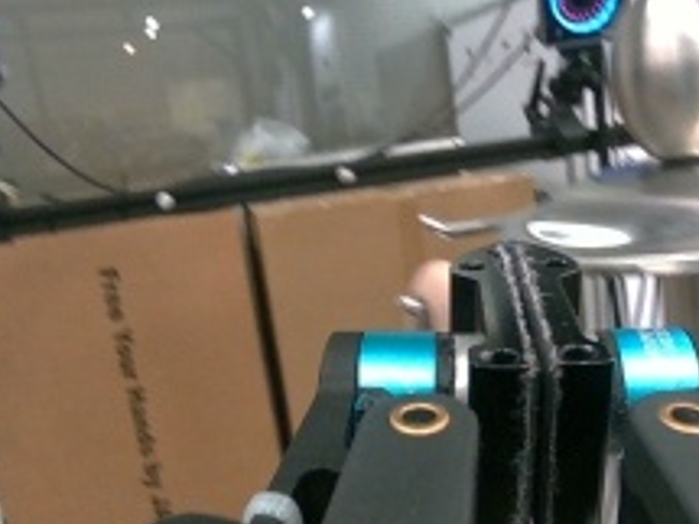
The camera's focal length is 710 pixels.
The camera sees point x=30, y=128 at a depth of 2.35 m.
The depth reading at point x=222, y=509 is 1.76 m.
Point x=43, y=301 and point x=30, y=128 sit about 0.96 m from each other.
